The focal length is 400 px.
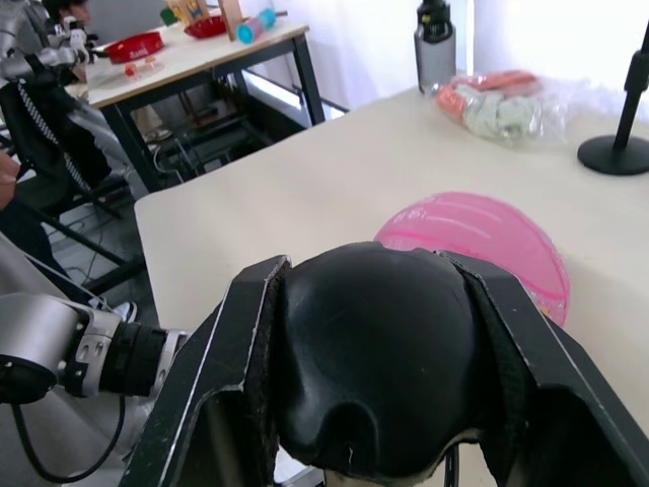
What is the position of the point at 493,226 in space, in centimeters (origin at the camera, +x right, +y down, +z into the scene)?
(12.8, -1.0, 30.2)

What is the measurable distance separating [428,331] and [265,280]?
0.104 ft

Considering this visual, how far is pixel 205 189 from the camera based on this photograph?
0.804 metres

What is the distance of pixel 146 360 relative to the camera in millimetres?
330

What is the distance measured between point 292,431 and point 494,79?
0.830 metres

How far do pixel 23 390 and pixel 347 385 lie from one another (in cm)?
34.8

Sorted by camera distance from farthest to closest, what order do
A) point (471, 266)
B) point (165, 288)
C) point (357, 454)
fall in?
1. point (165, 288)
2. point (471, 266)
3. point (357, 454)

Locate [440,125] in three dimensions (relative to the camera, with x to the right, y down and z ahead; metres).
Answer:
(0.225, -0.228, 0.778)

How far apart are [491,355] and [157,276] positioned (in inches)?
24.63

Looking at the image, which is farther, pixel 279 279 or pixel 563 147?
pixel 563 147

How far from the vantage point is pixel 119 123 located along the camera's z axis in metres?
1.355

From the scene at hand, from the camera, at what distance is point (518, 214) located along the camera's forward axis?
0.315m

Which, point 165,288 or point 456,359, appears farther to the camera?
point 165,288

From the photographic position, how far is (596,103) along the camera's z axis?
0.638 metres

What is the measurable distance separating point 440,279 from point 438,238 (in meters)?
0.240

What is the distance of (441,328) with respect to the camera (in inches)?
2.58

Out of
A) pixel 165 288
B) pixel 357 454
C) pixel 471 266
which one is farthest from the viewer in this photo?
pixel 165 288

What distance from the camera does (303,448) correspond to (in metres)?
0.062

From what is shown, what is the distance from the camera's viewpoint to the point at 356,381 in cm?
6.1

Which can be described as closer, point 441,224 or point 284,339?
point 284,339

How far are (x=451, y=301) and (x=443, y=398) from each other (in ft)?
0.055

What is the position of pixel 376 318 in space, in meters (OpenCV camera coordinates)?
(0.008, 0.013, 0.066)

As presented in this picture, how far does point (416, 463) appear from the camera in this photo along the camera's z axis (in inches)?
2.27
